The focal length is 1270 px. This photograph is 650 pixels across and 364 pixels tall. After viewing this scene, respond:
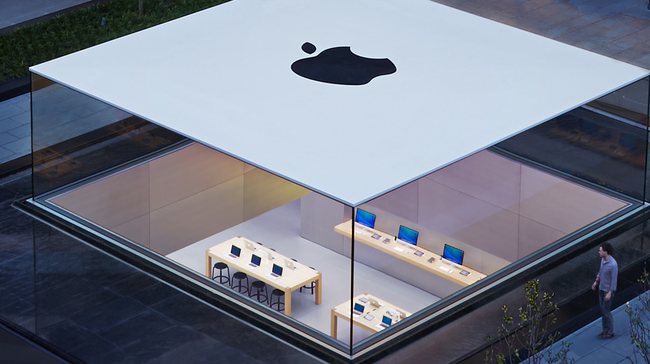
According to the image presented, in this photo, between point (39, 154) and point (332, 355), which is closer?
point (332, 355)

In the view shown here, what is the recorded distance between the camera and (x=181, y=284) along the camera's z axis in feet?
61.2

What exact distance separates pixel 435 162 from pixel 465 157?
1.51 feet

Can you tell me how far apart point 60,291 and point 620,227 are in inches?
344

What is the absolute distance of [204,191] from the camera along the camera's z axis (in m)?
20.1

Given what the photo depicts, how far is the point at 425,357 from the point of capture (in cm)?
1706

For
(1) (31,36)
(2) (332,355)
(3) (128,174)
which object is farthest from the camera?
(1) (31,36)

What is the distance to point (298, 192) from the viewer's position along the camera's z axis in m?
20.0

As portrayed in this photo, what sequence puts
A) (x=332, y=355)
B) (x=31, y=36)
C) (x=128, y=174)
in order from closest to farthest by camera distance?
(x=332, y=355)
(x=128, y=174)
(x=31, y=36)

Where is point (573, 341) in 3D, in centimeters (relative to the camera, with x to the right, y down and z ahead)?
(335, 215, 1714)

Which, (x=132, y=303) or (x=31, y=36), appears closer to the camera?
(x=132, y=303)

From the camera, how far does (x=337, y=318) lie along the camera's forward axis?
1717cm

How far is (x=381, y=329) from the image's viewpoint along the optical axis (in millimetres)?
17335

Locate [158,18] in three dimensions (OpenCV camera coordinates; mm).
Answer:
(-3529, -3472, 26996)

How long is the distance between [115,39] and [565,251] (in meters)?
9.07

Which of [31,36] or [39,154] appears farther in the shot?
[31,36]

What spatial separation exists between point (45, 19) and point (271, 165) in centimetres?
1147

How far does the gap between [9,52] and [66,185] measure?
5.75m

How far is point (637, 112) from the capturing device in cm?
2055

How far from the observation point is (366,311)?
1740cm

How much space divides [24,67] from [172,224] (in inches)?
268

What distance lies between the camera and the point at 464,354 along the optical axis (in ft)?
55.9

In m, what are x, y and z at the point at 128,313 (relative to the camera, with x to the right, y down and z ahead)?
(-2.77, 1.86, 17.88)
